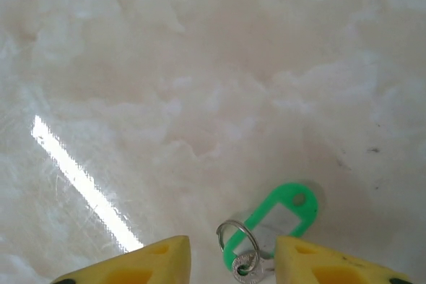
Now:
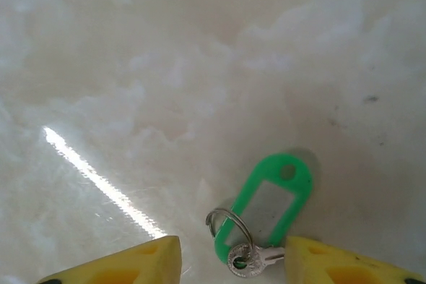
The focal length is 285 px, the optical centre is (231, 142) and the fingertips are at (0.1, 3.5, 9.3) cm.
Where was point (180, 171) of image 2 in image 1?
[201, 183]
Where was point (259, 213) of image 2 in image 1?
[268, 230]
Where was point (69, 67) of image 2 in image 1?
[115, 74]
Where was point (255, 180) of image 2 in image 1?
[270, 202]
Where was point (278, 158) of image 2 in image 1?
[293, 187]
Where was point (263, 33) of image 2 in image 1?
[295, 80]
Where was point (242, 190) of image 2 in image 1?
[257, 208]
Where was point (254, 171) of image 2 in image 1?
[270, 194]
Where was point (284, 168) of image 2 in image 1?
[296, 196]
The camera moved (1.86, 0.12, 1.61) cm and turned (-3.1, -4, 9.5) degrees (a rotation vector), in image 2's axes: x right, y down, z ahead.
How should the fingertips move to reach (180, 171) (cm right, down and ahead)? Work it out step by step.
In image 1: (201, 183)
Lens distortion: small
Corrected for the turn = (201, 183) rotated by (3.1, 4, -9.5) degrees = (227, 170)
Shift in x = 227 - 180 = 47 px
Pixels from centre = 227 - 231 = -4 px
Depth = (focal length · move right - pixels from centre · move ahead) / shift = (285 · 1.86 - (-4) · 1.61) / 47 = (530.1 - (-6.44)) / 47 = 536.54 / 47 = 11.4 cm
Right of the camera = (x - centre x) · depth / focal length = (180 - 231) · 11.4 / 285 = -2.0 cm
Down from the camera = (y - centre y) · depth / focal length = (171 - 142) · 11.4 / 285 = 1.2 cm
From the fingertips = (right, down, depth) - fingertips = (-2.0, 1.2, 11.4) - (0.1, 3.5, 9.3) = (-2.1, -2.3, 2.1) cm
Between the fingers? no
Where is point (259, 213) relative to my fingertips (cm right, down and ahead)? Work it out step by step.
In image 1: (268, 230)
Lens distortion: small
Corrected for the turn = (268, 230) rotated by (3.1, 4, -9.5) degrees = (300, 206)
Shift in x = 300 - 259 = 41 px
Pixels from centre = 300 - 231 = 69 px
Depth = (focal length · move right - pixels from centre · move ahead) / shift = (285 · 1.86 - 69 · 1.61) / 41 = (530.1 - 111.09) / 41 = 419.01 / 41 = 10.2 cm
Right of the camera = (x - centre x) · depth / focal length = (259 - 231) · 10.2 / 285 = 1.0 cm
Down from the camera = (y - centre y) · depth / focal length = (213 - 142) · 10.2 / 285 = 2.5 cm
From the fingertips = (right, down, depth) - fingertips = (1.0, 2.5, 10.2) - (0.1, 3.5, 9.3) = (0.9, -1.0, 0.9) cm
Between the fingers? maybe
